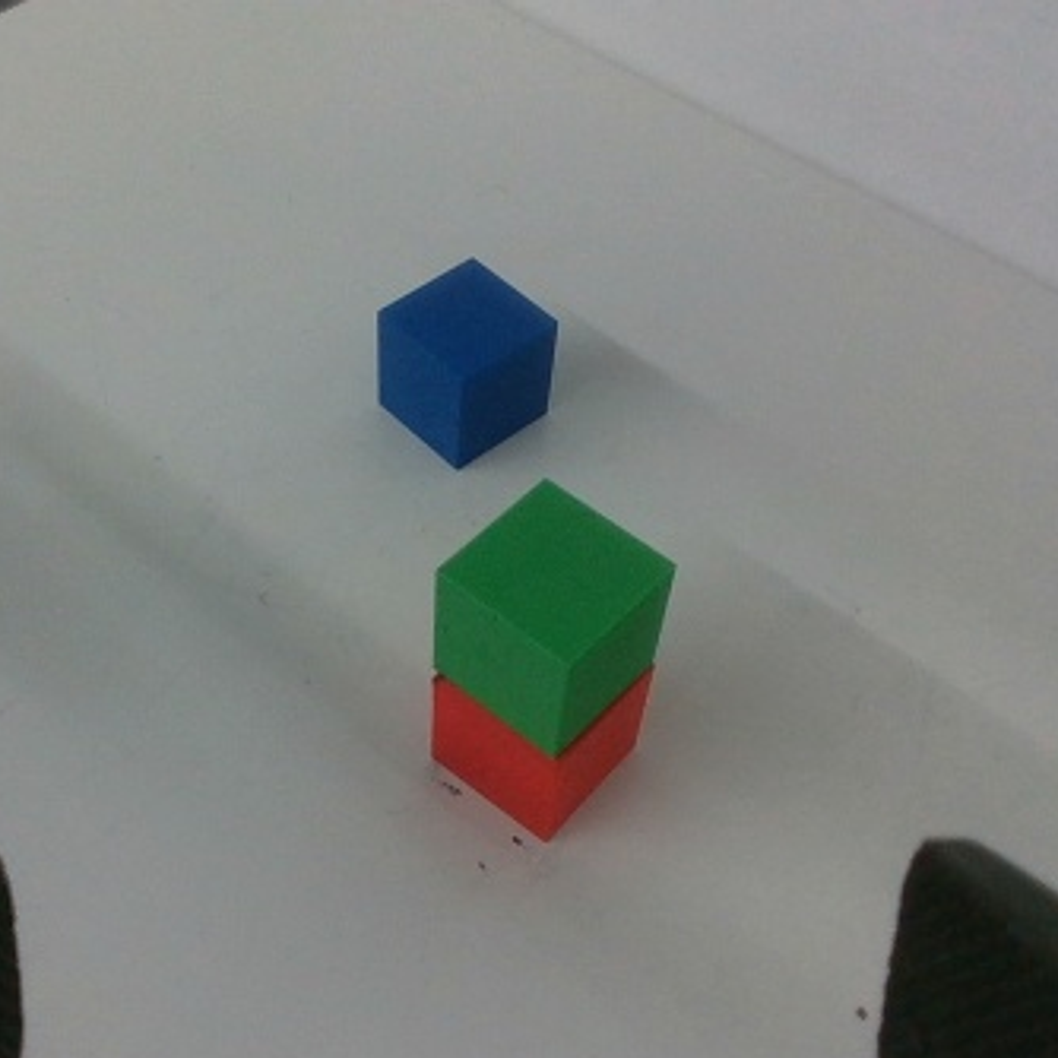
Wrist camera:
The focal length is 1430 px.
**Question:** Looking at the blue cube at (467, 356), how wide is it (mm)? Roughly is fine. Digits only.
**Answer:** 70

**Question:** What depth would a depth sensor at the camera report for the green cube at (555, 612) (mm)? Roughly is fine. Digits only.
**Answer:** 399

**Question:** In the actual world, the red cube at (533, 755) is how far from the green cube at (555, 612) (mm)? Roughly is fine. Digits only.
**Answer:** 61

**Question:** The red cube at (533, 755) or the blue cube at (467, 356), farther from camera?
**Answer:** blue cube

